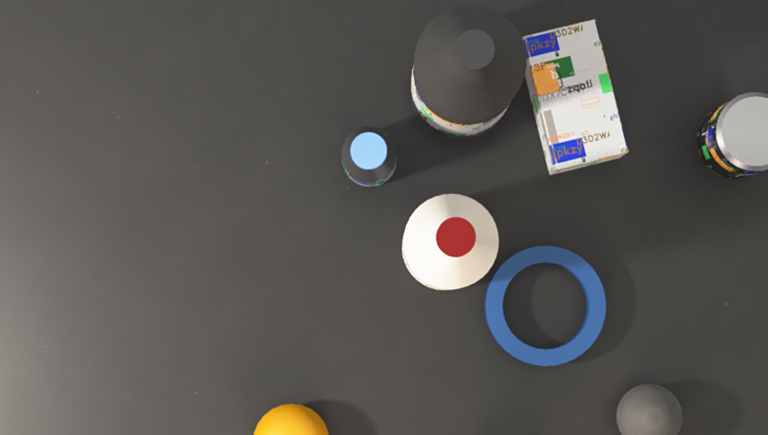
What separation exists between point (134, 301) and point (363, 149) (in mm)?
275

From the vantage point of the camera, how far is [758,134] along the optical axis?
5.987 feet

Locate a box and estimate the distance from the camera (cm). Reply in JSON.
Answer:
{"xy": [572, 97], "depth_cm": 187.0}

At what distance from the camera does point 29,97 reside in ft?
6.393

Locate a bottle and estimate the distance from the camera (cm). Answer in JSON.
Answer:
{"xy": [450, 242], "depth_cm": 164.2}

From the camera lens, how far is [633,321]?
1941mm

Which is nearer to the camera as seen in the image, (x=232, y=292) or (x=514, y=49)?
(x=514, y=49)

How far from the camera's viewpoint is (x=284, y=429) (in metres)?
1.878

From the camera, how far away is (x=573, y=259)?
1919 mm

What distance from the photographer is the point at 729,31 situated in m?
1.951

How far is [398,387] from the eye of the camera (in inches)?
76.32

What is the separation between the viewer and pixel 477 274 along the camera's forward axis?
174.6 cm

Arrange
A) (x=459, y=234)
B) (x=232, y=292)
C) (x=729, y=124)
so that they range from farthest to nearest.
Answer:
1. (x=232, y=292)
2. (x=729, y=124)
3. (x=459, y=234)

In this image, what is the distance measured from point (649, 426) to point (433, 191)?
28.1 centimetres

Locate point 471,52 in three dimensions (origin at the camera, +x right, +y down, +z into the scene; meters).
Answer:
(0.065, -0.123, 1.638)

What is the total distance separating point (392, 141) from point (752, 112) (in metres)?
0.301

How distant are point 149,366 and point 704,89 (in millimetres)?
549

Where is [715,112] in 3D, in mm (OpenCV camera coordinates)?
(283, -89, 1871)
